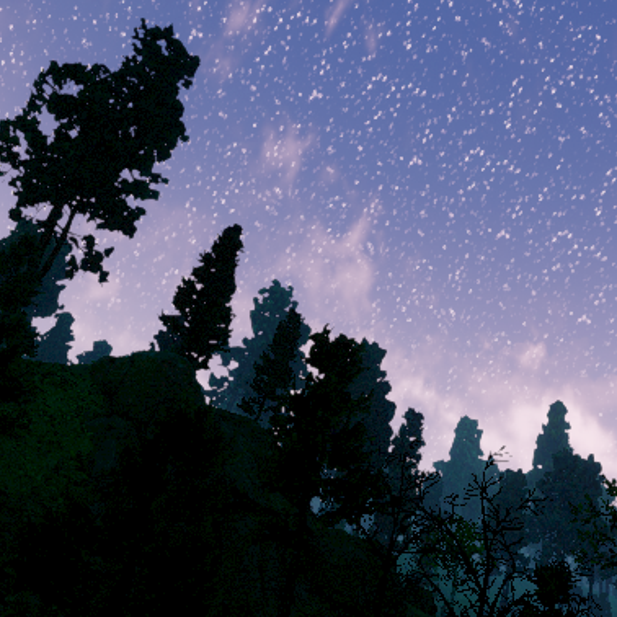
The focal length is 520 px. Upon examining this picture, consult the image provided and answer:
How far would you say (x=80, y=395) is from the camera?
106 ft

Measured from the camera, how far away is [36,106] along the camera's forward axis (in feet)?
185

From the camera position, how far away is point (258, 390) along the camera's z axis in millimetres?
57623

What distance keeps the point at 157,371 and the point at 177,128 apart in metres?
36.6

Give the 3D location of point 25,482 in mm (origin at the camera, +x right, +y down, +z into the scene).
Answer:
(-13232, 8319, 25890)

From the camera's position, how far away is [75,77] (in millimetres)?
50881

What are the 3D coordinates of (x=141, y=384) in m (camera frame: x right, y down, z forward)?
(-9.80, 4.64, 32.23)

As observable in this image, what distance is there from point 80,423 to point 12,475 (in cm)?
483

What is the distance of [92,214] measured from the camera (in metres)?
56.2

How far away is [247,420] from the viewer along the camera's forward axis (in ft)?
153

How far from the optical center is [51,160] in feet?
181

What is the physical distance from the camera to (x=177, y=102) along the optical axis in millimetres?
60521

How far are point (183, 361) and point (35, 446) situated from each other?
9.25 meters

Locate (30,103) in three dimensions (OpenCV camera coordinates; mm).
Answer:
(-25649, -18947, 53207)

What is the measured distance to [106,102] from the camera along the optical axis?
189ft
